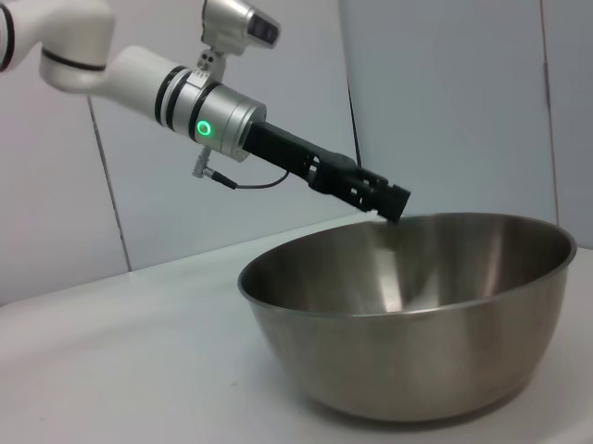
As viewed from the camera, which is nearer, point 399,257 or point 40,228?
point 399,257

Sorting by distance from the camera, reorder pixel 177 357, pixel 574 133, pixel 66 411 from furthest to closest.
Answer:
1. pixel 574 133
2. pixel 177 357
3. pixel 66 411

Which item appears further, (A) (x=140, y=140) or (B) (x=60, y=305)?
(A) (x=140, y=140)

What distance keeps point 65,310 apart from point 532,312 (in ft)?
1.88

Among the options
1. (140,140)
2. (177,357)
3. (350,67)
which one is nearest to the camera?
(177,357)

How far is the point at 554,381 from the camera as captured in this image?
37.2 cm

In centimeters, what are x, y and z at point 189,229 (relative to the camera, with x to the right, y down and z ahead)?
(-17.4, 1.0, 86.4)

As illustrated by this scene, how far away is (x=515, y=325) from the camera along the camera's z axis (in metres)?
0.30

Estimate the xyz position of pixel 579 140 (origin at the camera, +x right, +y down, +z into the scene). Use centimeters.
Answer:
(28.9, -8.7, 59.1)

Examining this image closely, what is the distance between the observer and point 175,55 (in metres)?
0.81

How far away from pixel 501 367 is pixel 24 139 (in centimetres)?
67.9

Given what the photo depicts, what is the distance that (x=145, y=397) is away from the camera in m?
0.44

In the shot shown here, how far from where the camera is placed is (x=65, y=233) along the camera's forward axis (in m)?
0.79

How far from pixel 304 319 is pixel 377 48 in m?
0.64

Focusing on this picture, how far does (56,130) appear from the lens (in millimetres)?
766

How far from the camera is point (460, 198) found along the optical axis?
780 mm

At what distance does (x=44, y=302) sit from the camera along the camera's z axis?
73.7 centimetres

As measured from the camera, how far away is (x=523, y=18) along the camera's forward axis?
611 millimetres

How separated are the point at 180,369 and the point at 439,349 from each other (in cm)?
25.8

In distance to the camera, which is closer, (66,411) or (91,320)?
(66,411)

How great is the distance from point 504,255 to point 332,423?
0.17 m

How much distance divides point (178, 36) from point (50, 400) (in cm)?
54.5

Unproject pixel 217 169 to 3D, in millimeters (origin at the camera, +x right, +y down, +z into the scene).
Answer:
(-132, -83, 866)
